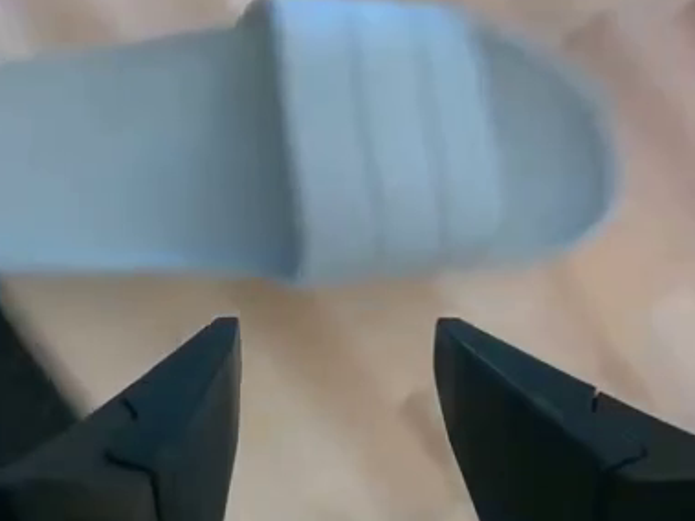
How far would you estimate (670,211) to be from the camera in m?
0.264

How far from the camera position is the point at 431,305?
9.61 inches

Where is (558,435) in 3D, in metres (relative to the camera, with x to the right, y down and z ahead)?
(0.024, 0.020, 0.071)

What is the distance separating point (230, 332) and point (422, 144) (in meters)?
0.111

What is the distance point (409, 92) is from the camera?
187mm

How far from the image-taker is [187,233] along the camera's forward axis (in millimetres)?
201

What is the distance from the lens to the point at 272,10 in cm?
17.8

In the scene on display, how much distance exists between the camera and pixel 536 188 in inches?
8.83

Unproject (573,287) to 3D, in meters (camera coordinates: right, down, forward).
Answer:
(0.092, 0.011, 0.255)

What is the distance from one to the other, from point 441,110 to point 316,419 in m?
0.125

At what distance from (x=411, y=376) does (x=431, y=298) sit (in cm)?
3.2

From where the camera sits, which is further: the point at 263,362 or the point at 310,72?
the point at 263,362

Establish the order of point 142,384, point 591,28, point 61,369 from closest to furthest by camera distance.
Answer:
point 142,384 → point 61,369 → point 591,28

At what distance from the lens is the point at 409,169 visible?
0.185 m

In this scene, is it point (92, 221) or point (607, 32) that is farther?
point (607, 32)

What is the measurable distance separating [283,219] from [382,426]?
10.1cm

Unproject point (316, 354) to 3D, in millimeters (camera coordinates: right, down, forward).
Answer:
(-13, 37, 235)

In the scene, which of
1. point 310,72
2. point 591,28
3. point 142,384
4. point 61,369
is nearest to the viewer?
point 142,384

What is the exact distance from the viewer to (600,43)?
262mm

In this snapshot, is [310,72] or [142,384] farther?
[310,72]

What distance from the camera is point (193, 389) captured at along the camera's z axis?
7.3 centimetres

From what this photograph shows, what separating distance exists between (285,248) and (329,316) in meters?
0.058

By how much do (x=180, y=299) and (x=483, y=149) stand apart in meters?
0.124
